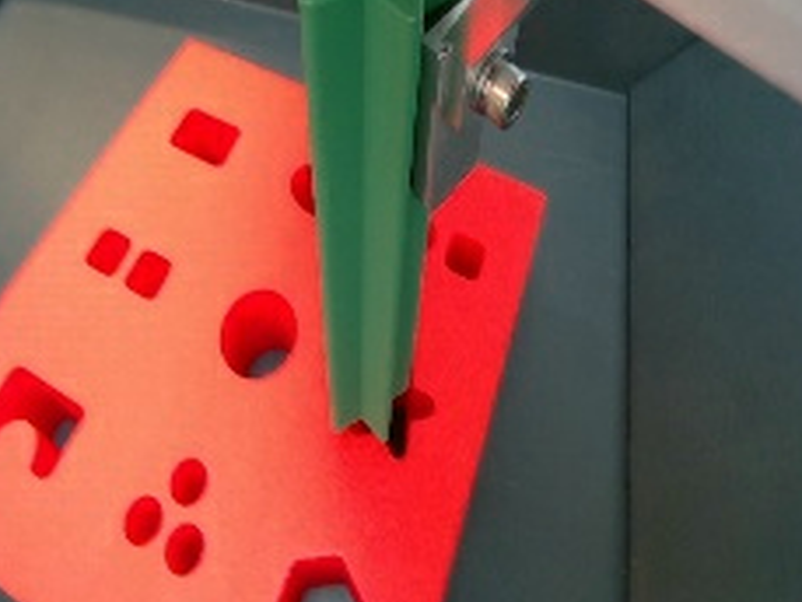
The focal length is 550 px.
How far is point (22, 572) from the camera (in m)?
0.21
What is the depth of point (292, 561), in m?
0.21
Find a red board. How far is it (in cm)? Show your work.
Position in the image: (117, 453)
Opposite edges: (7, 291), (467, 497)
Size in the image = √((467 - 7)² + (497 - 291)²) = 504 px
Actual size ≈ 22.8 cm
Distance = focal length · actual size / size in the image = 550 · 22.8 / 504 = 24.9 cm
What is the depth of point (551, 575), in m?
0.26
